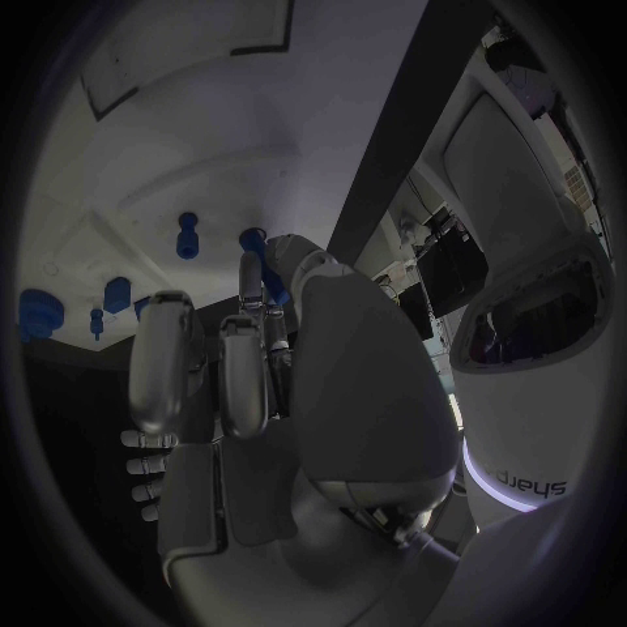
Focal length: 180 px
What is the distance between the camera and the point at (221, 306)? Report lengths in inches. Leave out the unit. 9.0
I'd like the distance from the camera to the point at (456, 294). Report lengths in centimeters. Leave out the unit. 78.3
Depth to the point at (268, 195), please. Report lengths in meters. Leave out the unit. 0.102
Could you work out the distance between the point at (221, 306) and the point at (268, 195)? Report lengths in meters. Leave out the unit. 0.168
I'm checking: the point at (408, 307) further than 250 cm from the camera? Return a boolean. False
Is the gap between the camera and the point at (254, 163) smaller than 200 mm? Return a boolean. True
